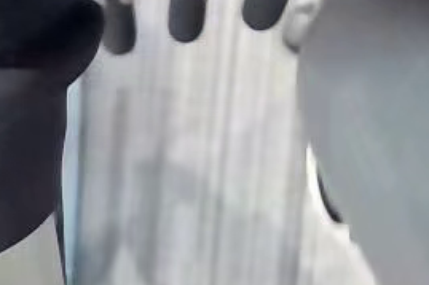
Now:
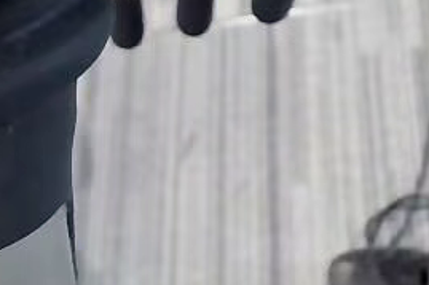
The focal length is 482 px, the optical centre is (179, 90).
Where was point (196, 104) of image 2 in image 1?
out of view
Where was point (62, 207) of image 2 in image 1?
on the gripper
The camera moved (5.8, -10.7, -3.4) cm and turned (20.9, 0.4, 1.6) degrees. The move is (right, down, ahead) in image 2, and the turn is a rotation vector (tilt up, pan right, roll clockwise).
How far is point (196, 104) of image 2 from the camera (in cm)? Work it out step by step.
Match in image 1: out of view, so can't triangulate
Estimated depth ≈ 75.1 cm
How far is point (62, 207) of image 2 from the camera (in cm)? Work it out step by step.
Match in image 1: it moves with the camera, so can't triangulate
Estimated depth ≈ 7.8 cm
